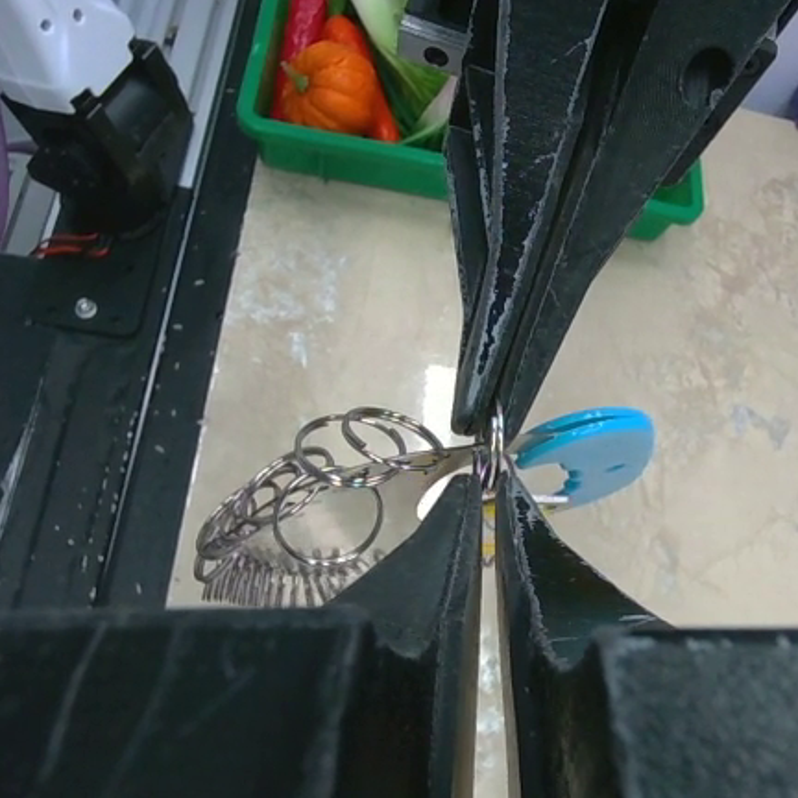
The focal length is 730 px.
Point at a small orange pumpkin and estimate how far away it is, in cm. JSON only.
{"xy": [329, 87], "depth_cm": 52.5}
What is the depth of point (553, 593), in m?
0.086
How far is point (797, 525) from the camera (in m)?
0.590
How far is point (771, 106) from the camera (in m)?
0.794
